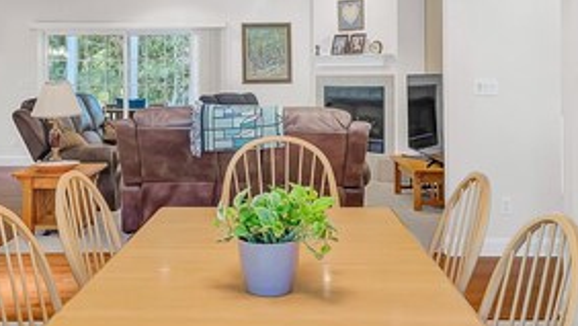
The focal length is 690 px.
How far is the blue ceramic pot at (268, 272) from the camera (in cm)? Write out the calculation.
Endpoints: (238, 256), (299, 256)
Actual size ≈ 13.8 cm
Size in pixels = 299 - 238 = 61 px
Depth = focal length × actual size / size in pixels = 690 × 13.8 / 61 = 156.1 cm
